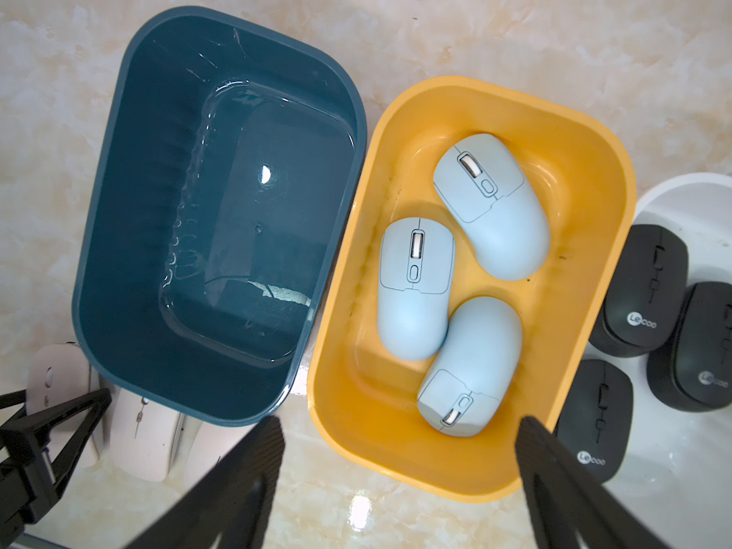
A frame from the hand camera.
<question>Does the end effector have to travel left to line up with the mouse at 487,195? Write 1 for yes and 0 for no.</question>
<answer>0</answer>
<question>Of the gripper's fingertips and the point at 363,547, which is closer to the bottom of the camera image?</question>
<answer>the point at 363,547</answer>
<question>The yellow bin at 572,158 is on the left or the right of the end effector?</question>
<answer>right</answer>
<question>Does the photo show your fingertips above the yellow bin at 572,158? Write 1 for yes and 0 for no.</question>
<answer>0</answer>
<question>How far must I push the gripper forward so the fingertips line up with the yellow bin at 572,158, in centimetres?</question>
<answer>16.0 centimetres</answer>
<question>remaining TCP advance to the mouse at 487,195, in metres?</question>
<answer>0.149 metres</answer>
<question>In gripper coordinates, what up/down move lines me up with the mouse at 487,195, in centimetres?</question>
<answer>3.4 centimetres up</answer>
